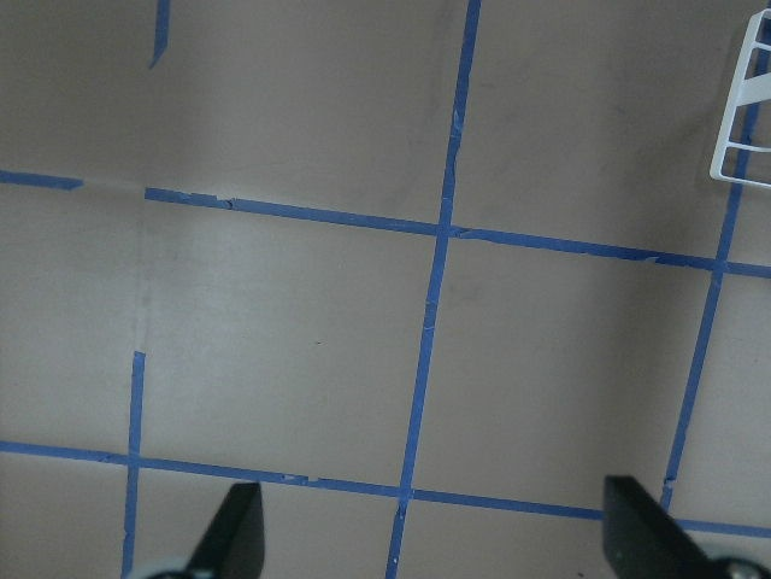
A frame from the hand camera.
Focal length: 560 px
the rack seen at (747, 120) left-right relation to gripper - Right.
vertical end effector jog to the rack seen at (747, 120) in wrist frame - 162 mm up.
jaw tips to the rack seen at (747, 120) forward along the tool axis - 313 mm.
